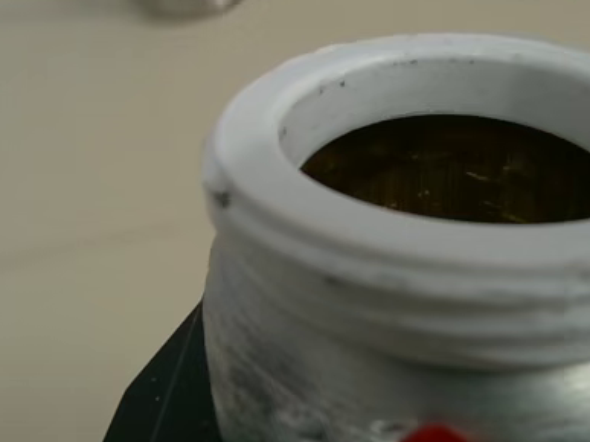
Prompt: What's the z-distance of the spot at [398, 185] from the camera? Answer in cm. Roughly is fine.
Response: 8 centimeters

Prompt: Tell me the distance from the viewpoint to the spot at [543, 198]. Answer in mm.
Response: 72 millimeters

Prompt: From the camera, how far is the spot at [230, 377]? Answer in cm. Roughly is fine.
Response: 6 centimeters

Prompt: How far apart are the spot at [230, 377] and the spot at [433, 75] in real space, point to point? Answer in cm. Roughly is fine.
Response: 4 centimeters

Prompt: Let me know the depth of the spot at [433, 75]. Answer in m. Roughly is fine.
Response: 0.07 meters

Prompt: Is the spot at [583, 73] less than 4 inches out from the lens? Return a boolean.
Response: True

